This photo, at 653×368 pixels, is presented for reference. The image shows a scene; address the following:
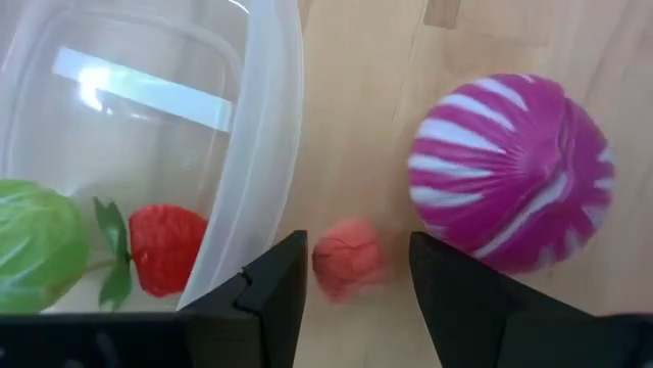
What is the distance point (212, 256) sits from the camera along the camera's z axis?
115 millimetres

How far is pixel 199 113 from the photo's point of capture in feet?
0.446

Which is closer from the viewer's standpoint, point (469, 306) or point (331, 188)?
point (469, 306)

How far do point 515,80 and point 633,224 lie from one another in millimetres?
73

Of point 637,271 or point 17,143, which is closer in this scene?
point 637,271

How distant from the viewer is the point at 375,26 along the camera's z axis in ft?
0.417

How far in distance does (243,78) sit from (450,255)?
0.102 metres

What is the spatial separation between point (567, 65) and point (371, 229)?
0.091m

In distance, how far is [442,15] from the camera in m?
0.123

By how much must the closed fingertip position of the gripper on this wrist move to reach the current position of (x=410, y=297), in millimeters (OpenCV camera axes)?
(21, 23, 15)

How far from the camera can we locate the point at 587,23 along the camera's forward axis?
115 mm

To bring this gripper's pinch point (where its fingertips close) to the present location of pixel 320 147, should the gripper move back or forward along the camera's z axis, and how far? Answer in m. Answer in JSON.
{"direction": "forward", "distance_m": 0.021}

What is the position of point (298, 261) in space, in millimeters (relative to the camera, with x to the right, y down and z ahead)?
(-8, 19, 86)

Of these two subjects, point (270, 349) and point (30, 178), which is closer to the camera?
point (270, 349)

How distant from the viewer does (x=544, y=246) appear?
0.082 metres

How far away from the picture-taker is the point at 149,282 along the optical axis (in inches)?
4.03

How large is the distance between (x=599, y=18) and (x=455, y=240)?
9.8 centimetres

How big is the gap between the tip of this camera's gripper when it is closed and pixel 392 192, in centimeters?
2.7

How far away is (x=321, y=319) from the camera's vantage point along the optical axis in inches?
5.13

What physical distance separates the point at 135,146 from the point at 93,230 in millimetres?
38

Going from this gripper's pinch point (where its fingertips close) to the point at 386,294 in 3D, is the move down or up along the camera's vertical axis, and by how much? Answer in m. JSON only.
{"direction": "down", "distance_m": 0.022}

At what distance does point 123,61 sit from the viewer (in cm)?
14.3

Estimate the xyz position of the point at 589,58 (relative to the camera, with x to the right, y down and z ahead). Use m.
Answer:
(0.091, -0.045, 0.115)

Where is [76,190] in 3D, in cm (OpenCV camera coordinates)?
(-11.3, 0.2, 14.6)

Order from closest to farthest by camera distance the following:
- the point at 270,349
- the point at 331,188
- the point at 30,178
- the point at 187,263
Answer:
1. the point at 270,349
2. the point at 187,263
3. the point at 331,188
4. the point at 30,178

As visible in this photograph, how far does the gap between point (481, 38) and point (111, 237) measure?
0.152 meters

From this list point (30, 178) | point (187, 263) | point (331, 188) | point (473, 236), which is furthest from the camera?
point (30, 178)
